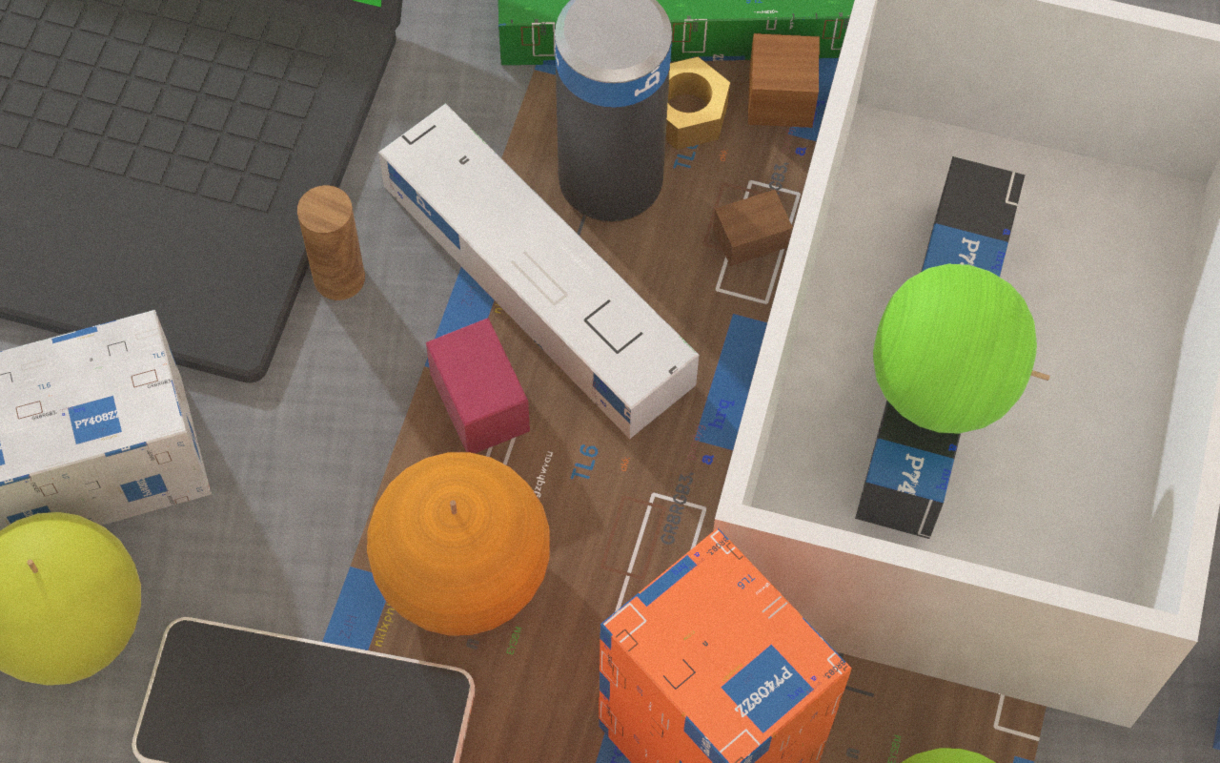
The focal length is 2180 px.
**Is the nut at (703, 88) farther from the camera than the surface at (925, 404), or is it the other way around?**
nut at (703, 88)

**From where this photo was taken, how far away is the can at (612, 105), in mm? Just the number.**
995

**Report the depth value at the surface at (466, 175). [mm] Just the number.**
1067

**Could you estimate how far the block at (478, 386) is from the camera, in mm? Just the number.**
1016

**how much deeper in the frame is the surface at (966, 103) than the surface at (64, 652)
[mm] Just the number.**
158

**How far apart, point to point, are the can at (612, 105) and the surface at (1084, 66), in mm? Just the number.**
233

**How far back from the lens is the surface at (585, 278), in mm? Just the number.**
1043

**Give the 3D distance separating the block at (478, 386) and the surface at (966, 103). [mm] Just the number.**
292

